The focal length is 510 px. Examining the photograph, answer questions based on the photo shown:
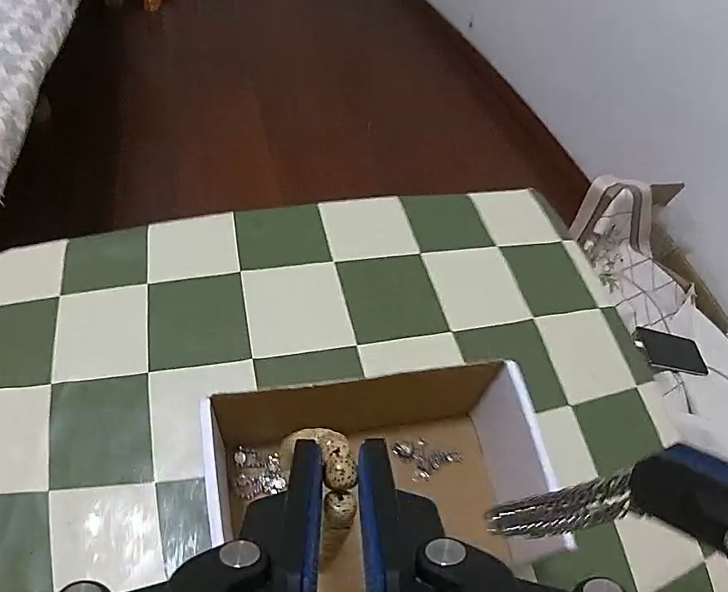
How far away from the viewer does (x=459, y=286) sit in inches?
15.63

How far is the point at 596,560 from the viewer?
277 mm

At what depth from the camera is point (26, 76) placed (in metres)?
0.561

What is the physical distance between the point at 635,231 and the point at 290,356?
0.709 metres

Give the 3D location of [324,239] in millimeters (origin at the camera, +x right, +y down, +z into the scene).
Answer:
(-32, -45, 407)

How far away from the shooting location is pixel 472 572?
7.5 centimetres

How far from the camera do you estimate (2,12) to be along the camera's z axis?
23.86 inches

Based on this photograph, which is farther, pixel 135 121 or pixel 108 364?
pixel 135 121

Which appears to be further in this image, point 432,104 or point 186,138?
point 432,104

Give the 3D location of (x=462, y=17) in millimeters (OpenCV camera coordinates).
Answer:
(337, -931, 1509)

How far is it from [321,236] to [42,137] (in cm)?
109.6

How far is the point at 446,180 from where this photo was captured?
45.41 inches

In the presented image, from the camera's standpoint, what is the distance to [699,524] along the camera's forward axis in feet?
0.330

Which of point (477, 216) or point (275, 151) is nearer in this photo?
point (477, 216)

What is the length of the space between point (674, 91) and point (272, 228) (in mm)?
865

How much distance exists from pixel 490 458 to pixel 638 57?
966 mm

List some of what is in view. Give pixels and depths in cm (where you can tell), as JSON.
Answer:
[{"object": "open white cardboard box", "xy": [527, 449], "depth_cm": 26.0}, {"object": "chain", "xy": [566, 503]}, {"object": "phone", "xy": [676, 351], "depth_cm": 69.0}, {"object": "wooden bead bracelet", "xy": [339, 480]}]

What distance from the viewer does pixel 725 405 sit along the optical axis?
2.017 ft
